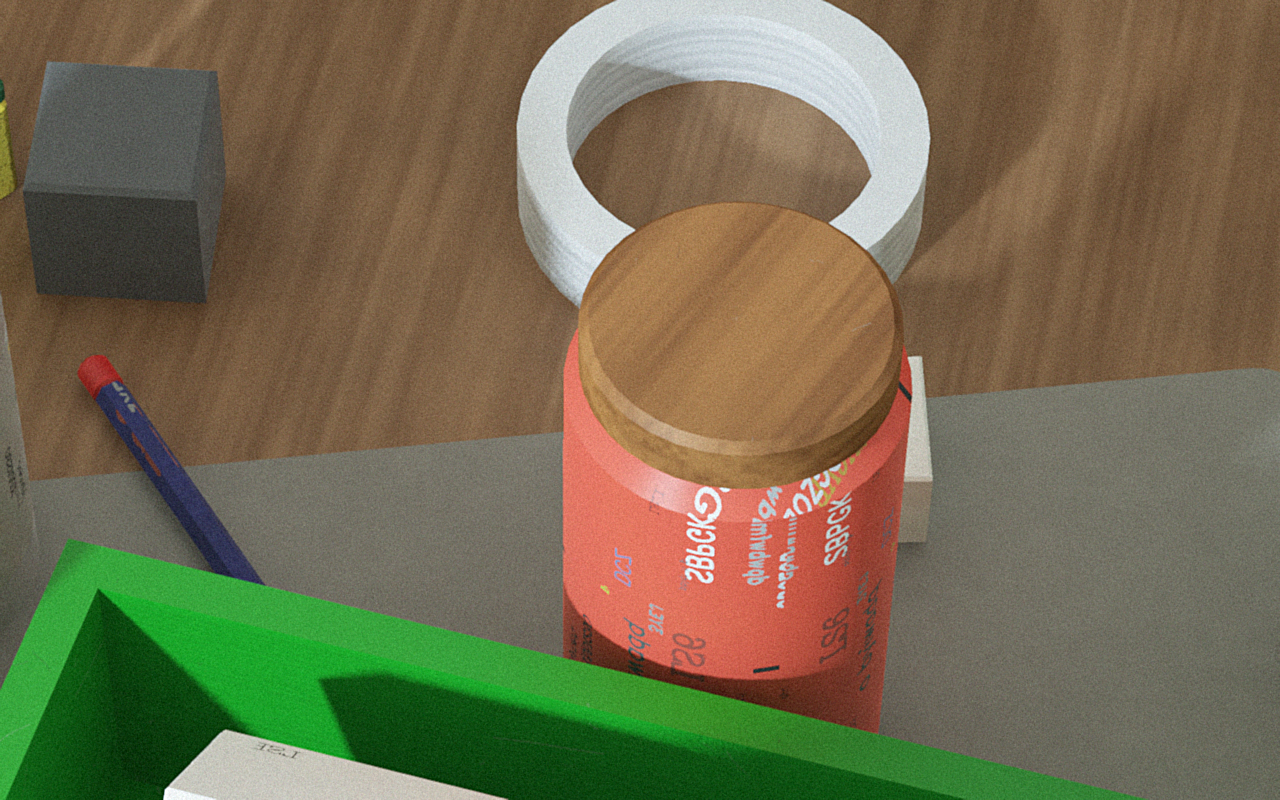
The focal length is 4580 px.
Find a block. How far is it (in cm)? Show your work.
Pixel: (125, 182)
Edge pixels: (117, 297), (131, 66)
Size in pixels = sqrt((131 - 117)^2 + (297 - 66)^2) = 231 px
Physical size ≈ 5.5 cm
Distance from the camera = focal length * physical size / size in pixels = 4580 * 5.5 / 231 = 109.0 cm
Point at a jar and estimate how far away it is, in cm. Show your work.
Pixel: (737, 461)
Edge pixels: (707, 692), (756, 203)
Size in pixels = sqrt((756 - 707)^2 + (692 - 203)^2) = 491 px
Physical size ≈ 10.3 cm
Distance from the camera = focal length * physical size / size in pixels = 4580 * 10.3 / 491 = 96.1 cm
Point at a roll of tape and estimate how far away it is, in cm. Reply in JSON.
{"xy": [716, 48], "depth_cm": 113.6}
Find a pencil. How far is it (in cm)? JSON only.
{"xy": [164, 470], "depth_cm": 105.7}
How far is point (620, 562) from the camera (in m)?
0.93
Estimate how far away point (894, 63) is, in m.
1.12
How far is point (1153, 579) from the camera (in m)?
1.05
